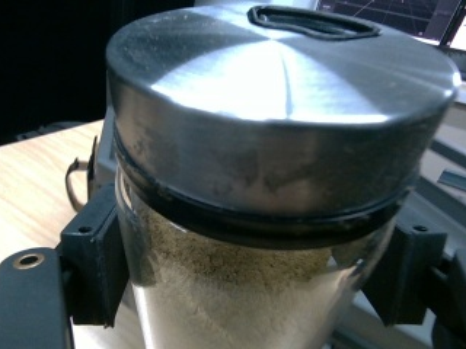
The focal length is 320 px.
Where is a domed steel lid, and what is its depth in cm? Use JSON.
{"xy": [281, 102], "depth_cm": 4.9}
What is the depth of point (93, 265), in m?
0.074
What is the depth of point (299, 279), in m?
0.062
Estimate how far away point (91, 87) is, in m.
1.471
